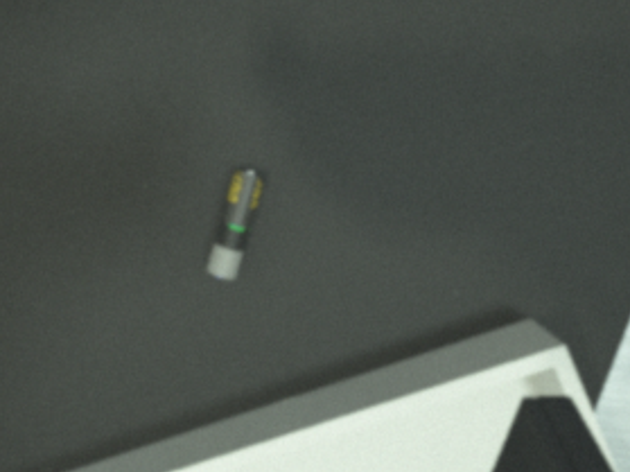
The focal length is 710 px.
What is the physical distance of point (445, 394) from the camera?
0.326 metres

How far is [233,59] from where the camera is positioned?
0.337m

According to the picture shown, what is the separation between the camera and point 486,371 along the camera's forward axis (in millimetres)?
325

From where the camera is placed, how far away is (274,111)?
34.2 centimetres

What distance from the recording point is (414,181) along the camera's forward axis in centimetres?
35.1
